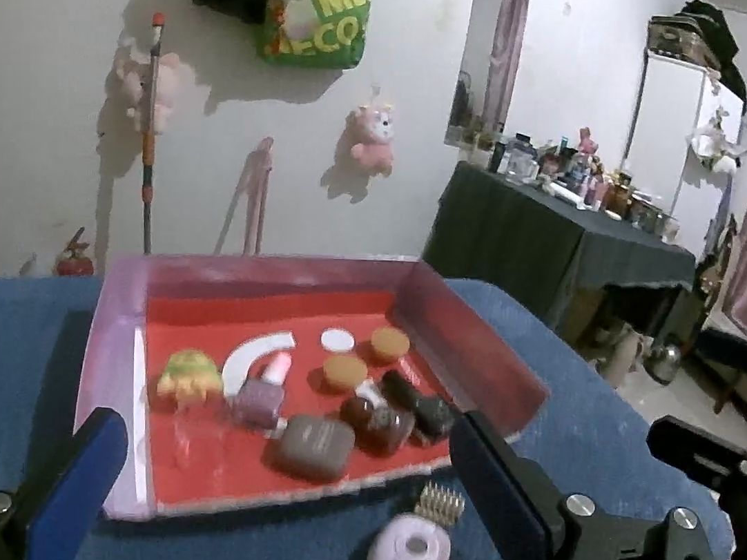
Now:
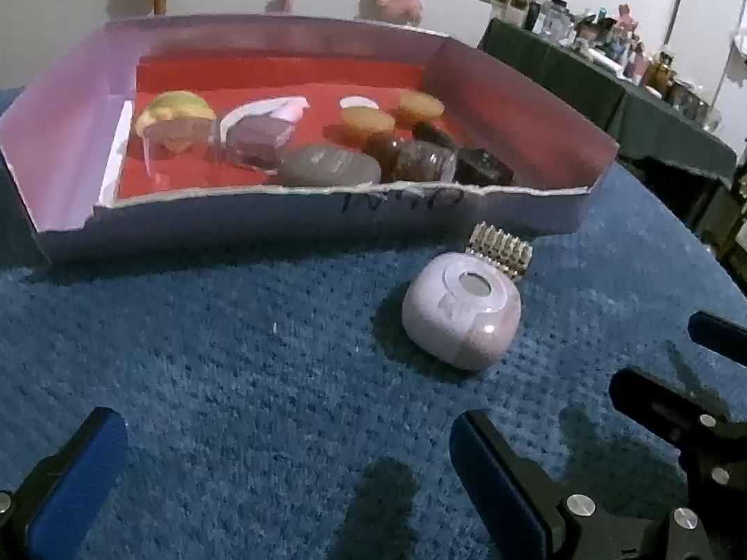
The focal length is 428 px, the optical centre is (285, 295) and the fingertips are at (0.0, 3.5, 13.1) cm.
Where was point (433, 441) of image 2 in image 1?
out of view
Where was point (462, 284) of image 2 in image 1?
[407, 547]
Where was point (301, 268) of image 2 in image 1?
[297, 527]
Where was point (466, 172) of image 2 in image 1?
[422, 424]
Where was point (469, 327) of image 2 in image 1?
out of view
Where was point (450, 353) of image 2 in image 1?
out of view
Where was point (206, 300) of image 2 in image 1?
[233, 558]
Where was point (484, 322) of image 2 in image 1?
out of view
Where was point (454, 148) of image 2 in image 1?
[415, 403]
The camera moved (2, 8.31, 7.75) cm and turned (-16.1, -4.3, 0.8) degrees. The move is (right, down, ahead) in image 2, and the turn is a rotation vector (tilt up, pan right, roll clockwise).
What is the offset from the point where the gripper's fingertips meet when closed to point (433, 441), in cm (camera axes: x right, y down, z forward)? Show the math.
In image 1: out of view, so can't triangulate
Estimated depth ~ 13.1 cm
Right of the camera ~ 4.9 cm
Down from the camera ~ 4.9 cm
From the fingertips = (right, down, depth) - fingertips = (4.9, 4.9, 13.1) - (0.0, 3.5, 13.1) = (4.9, 1.4, 0.0) cm
Between the fingers? maybe
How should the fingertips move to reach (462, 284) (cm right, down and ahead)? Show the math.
In image 1: (407, 547)
Lens distortion: too large to triangulate
Estimated depth ~ 15.1 cm
Right of the camera ~ 6.7 cm
Down from the camera ~ -0.4 cm
From the fingertips = (right, down, depth) - fingertips = (6.7, -0.4, 15.1) - (0.0, 3.5, 13.1) = (6.7, -3.9, 2.0) cm
Between the fingers? no
